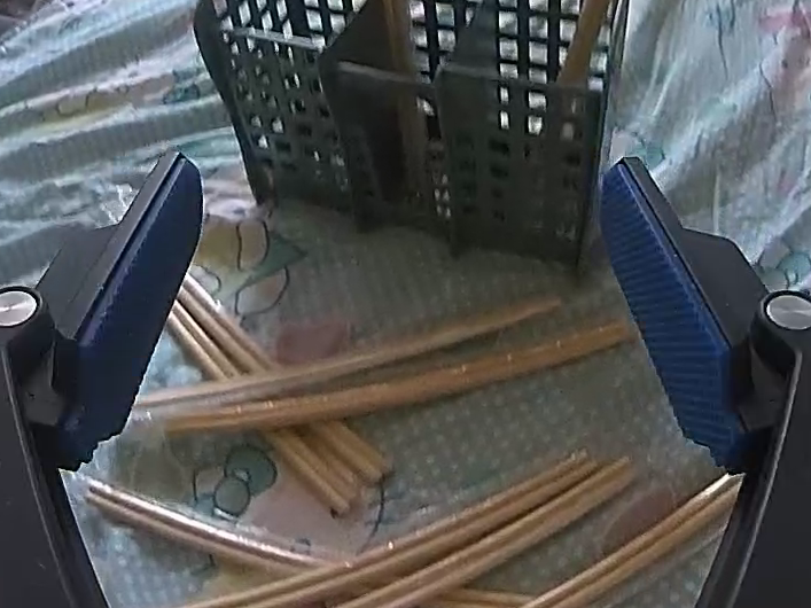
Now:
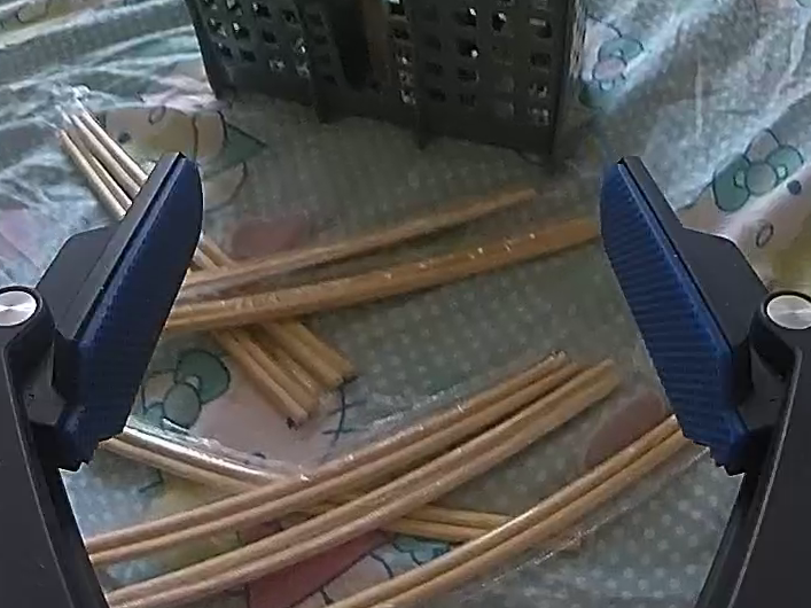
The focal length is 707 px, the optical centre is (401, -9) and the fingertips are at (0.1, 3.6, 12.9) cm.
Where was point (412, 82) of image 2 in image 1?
[447, 198]
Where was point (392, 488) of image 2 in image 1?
[428, 572]
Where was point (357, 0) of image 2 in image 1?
[394, 115]
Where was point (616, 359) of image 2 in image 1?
[631, 457]
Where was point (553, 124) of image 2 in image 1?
[579, 238]
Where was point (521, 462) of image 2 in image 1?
[544, 550]
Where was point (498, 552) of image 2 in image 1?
out of view
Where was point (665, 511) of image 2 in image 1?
[674, 590]
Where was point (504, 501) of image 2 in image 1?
[528, 584]
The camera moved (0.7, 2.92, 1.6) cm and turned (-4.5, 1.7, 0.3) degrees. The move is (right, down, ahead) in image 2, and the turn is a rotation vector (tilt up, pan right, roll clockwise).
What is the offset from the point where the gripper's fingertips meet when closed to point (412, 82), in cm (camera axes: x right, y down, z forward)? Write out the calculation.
Same point in image 1: (447, 198)
Lens distortion: too large to triangulate
Depth by eye ~ 29.0 cm
Right of the camera = (x - centre x) * depth / focal length = (412 - 401) * 29.0 / 707 = 0.5 cm
Down from the camera = (y - centre y) * depth / focal length = (82 - (-9)) * 29.0 / 707 = 3.7 cm
From the fingertips = (right, down, depth) - fingertips = (0.5, 3.7, 29.0) - (0.1, 3.6, 12.9) = (0.4, 0.1, 16.1) cm
If I closed now, would that point be between the fingertips? no
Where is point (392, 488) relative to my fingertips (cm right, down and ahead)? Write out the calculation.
Same point in image 1: (428, 572)
Lens distortion: too large to triangulate
Depth by eye ~ 17.5 cm
Right of the camera ~ -0.3 cm
Down from the camera ~ 15.0 cm
From the fingertips = (right, down, depth) - fingertips = (-0.3, 15.0, 17.5) - (0.1, 3.6, 12.9) = (-0.4, 11.4, 4.6) cm
If I closed now, would that point be between the fingertips? no
